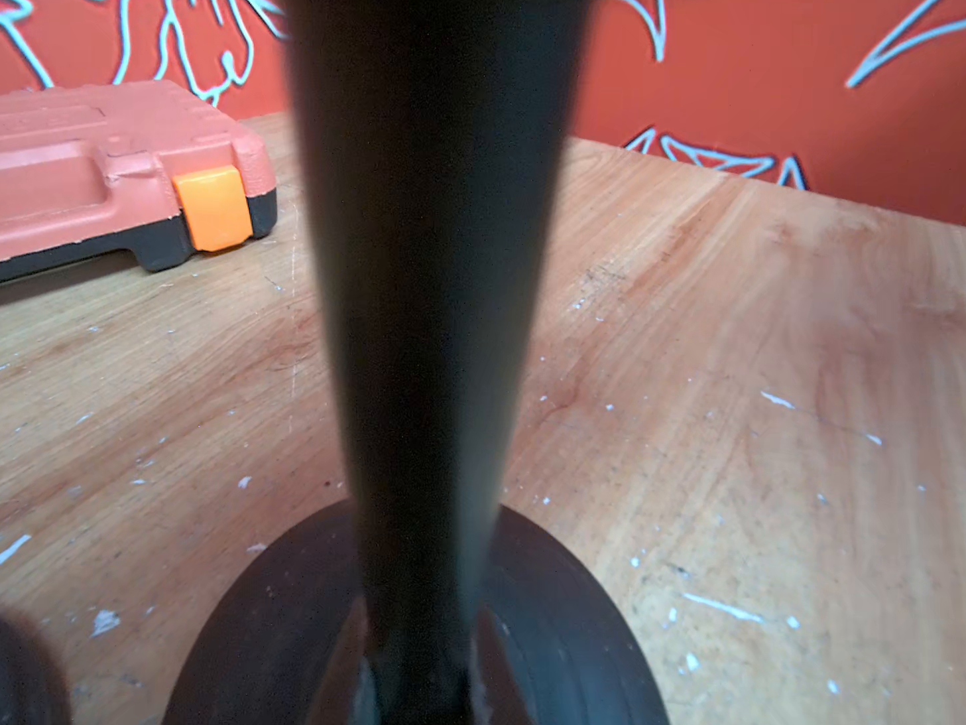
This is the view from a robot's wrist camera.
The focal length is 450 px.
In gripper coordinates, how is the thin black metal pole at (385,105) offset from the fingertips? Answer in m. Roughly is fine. 0.00 metres to the left, 0.09 metres up, 0.03 metres back
